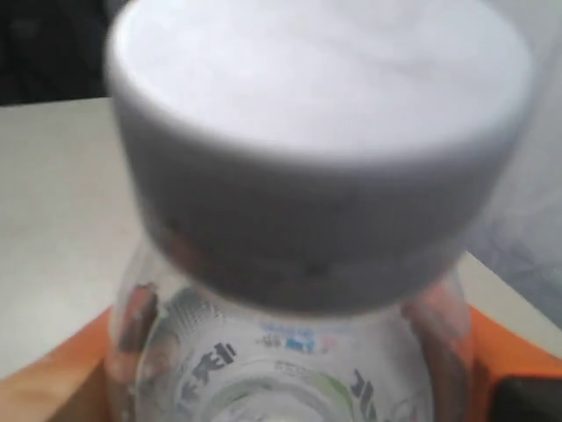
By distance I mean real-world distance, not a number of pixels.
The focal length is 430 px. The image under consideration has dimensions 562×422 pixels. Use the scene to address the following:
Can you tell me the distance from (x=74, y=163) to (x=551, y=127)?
2.061 feet

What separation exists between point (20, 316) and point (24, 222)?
13.4 cm

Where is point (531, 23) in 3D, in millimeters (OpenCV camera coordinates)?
(309, -207, 536)

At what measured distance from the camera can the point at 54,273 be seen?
1.460 ft

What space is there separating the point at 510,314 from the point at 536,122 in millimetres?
249

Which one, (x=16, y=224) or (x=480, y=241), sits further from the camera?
(x=480, y=241)

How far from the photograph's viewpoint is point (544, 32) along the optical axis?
526 mm

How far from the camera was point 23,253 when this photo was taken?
0.459 m

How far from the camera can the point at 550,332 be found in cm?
55.5

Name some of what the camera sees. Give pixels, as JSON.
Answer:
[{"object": "white cap", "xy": [321, 133]}, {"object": "clear labelled shoulder", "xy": [289, 370]}]

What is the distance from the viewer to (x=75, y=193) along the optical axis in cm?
55.1

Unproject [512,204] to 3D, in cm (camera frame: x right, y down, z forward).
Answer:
(32.7, 1.7, 61.5)

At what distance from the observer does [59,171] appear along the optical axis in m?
0.581

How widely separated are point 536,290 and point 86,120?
2.381 feet

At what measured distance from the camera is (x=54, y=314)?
0.408m

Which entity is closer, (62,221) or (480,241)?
(62,221)

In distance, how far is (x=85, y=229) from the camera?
50.3 cm
